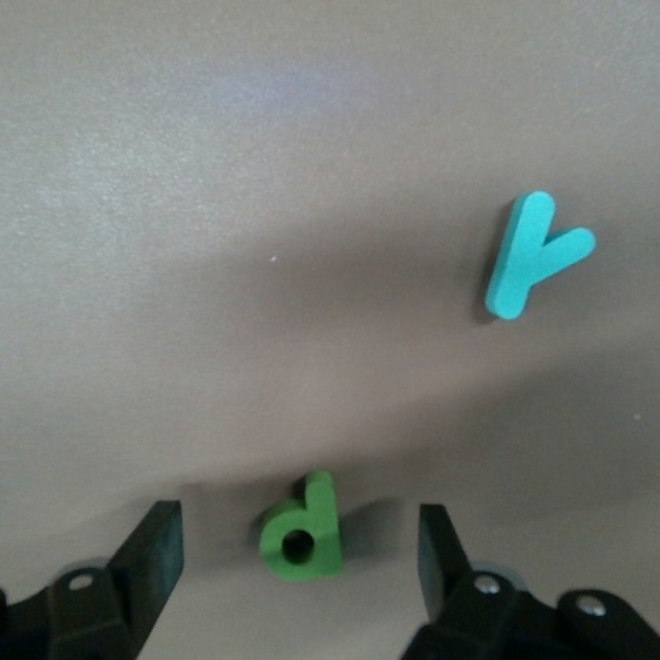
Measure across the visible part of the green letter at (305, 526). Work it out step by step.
Real size: about 2.3 cm
Opposite edges: (261, 532), (338, 522)
Size in pixels = sqrt((338 - 261)^2 + (532 - 522)^2) = 78 px
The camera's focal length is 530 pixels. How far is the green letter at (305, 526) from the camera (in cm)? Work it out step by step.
Distance = focal length * real size / size in pixels = 530 * 2.3 / 78 = 15.6 cm
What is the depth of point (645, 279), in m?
0.15
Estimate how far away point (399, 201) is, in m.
0.15
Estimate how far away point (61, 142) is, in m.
0.14
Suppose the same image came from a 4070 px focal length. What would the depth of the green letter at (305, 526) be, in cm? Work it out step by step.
Distance = focal length * real size / size in pixels = 4070 * 2.3 / 78 = 120.0 cm
